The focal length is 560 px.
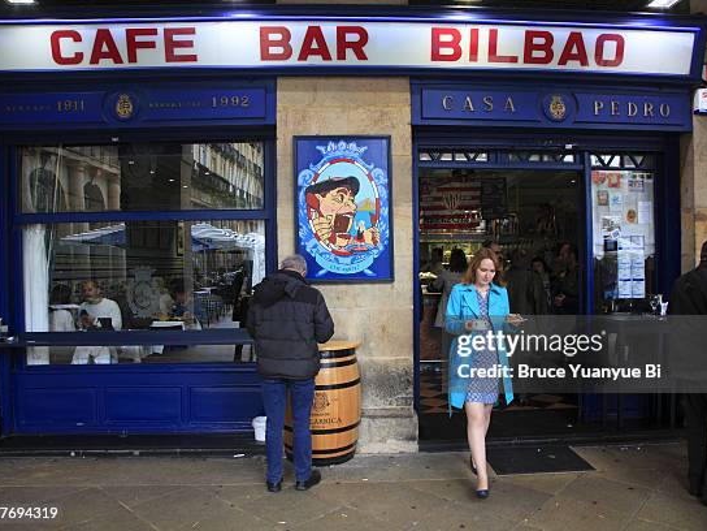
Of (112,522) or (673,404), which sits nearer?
(112,522)

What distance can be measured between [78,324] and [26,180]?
1.57 m

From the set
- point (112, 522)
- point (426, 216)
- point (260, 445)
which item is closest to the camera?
point (112, 522)

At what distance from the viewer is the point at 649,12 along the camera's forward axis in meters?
5.35

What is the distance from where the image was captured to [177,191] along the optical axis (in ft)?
18.7

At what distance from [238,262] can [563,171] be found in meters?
3.57

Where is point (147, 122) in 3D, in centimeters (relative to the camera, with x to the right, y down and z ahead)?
(-196, -135, 537)

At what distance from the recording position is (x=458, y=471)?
465 centimetres

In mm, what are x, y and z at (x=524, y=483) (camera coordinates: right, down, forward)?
(1359, 1730, 4394)

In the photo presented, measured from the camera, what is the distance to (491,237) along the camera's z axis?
9.56 metres

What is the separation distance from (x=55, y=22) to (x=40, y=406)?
3.66 m

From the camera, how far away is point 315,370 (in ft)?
14.0

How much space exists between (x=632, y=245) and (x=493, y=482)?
3.14 metres

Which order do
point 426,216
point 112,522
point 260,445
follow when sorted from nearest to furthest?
1. point 112,522
2. point 260,445
3. point 426,216

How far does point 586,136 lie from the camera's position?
5721mm

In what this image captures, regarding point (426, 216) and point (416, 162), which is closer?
point (416, 162)

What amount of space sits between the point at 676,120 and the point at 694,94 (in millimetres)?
316

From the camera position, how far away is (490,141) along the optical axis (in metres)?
5.62

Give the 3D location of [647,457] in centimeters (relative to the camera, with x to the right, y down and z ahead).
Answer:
(265, 172, 494)

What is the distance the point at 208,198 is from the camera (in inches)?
223

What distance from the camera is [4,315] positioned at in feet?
18.5

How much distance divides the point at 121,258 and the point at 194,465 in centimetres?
229

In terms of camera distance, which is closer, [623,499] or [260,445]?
[623,499]
